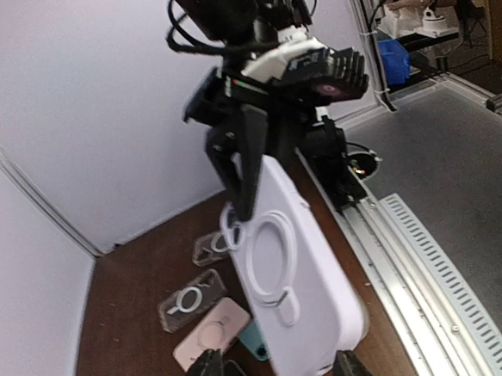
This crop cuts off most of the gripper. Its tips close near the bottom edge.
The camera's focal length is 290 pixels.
Distance, please: fingertips to the phone seen at x=219, y=329. Use inches. Digits only. Answer: 16.1
Distance, please: fingertips to the case seen at x=303, y=299. Use inches. Digits only. Answer: 1.9
